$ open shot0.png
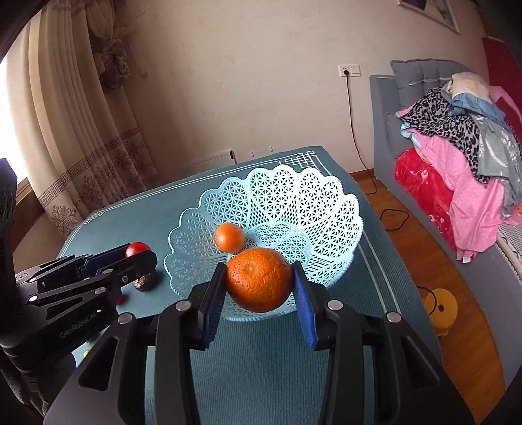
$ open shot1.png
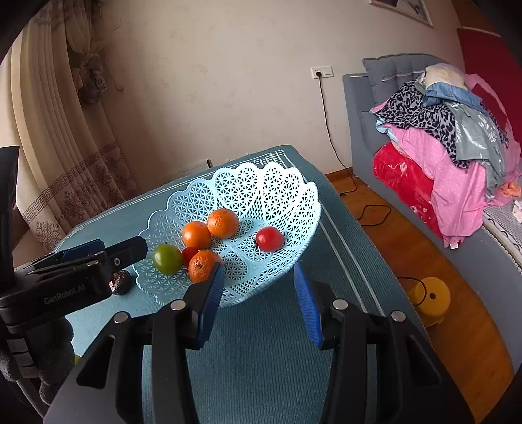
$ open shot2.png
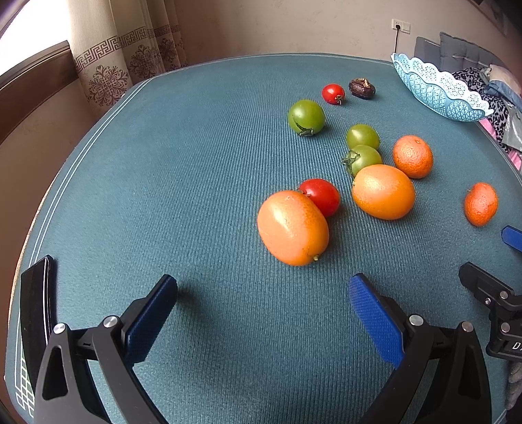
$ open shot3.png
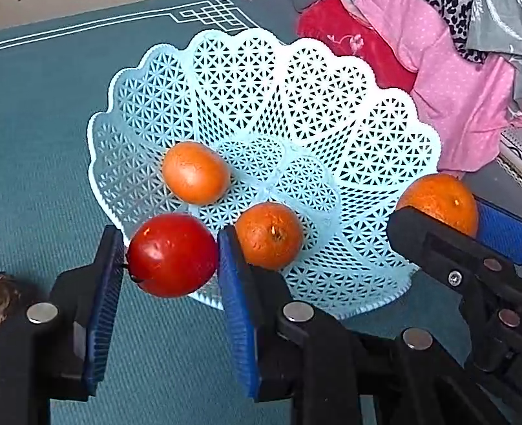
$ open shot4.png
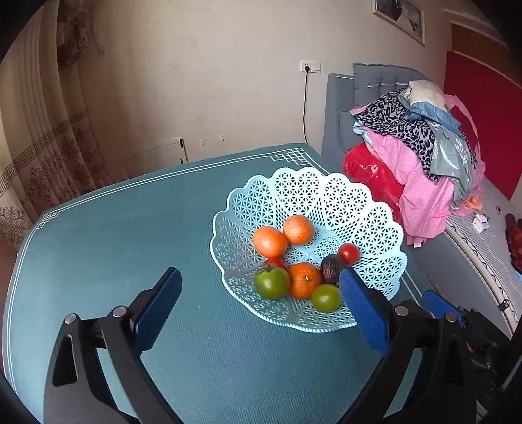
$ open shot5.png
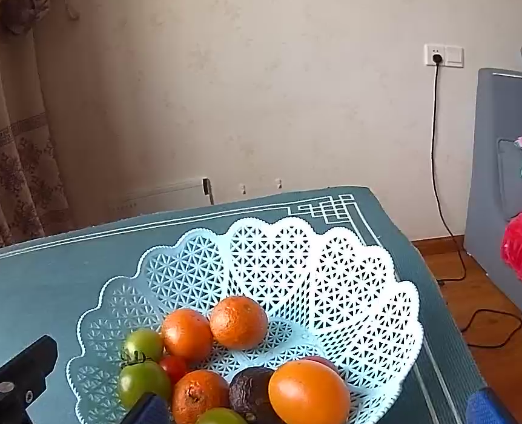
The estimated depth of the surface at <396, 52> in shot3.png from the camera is one hundred twenty centimetres.
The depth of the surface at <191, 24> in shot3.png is thirty-nine centimetres.
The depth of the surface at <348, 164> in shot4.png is one hundred thirty-five centimetres.
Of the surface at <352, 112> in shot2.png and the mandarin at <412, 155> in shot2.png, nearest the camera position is the mandarin at <412, 155> in shot2.png.
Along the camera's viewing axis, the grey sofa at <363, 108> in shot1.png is one hundred nineteen centimetres out.
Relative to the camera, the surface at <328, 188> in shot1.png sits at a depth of thirty centimetres.
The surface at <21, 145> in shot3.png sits twenty-five centimetres from the camera.
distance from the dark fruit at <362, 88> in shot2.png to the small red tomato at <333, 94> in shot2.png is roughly six centimetres
